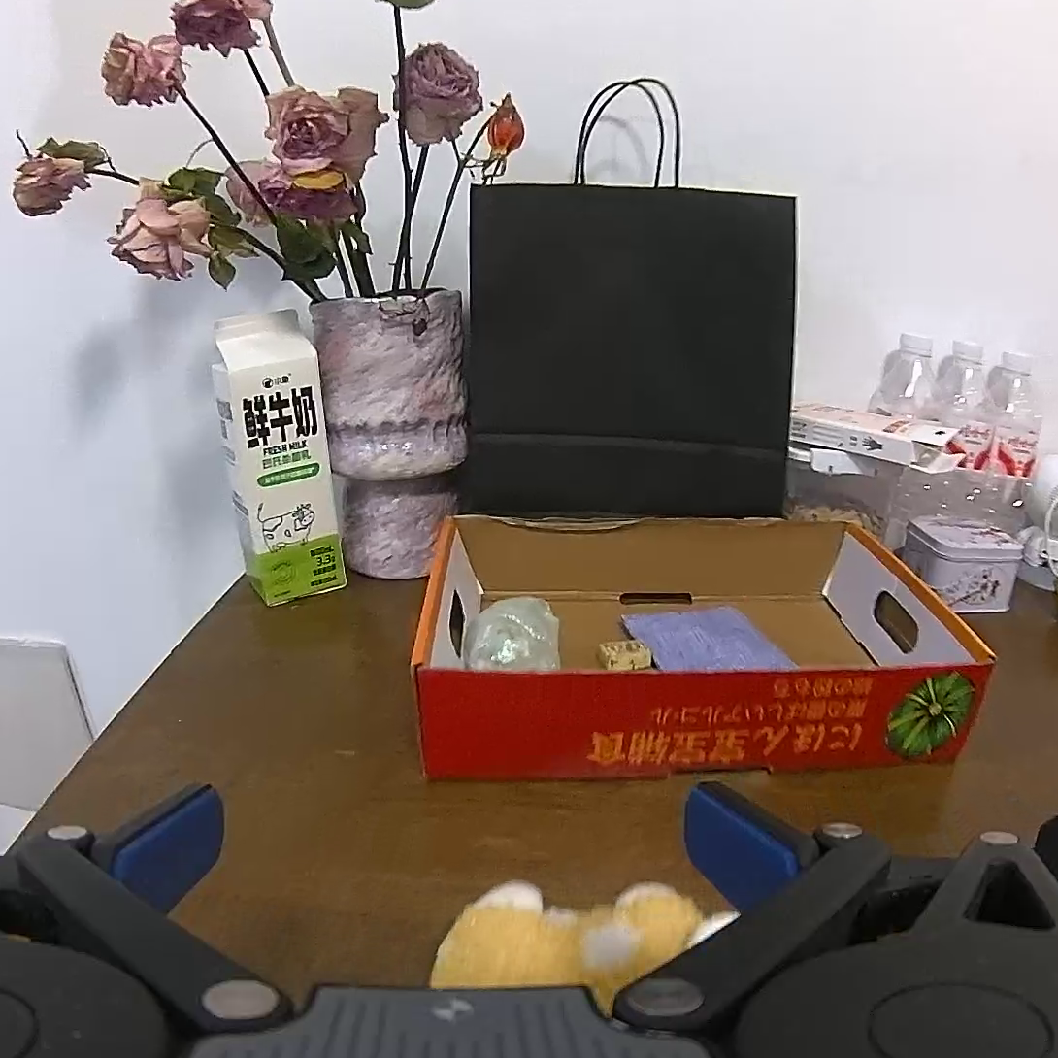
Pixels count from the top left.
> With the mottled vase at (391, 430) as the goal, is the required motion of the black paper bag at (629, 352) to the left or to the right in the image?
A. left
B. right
A
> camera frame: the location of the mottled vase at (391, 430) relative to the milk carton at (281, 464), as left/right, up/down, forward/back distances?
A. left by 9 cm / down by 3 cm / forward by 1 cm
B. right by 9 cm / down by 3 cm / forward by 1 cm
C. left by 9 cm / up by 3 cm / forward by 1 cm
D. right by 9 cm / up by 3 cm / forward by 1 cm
D
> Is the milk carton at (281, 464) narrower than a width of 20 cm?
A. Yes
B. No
A
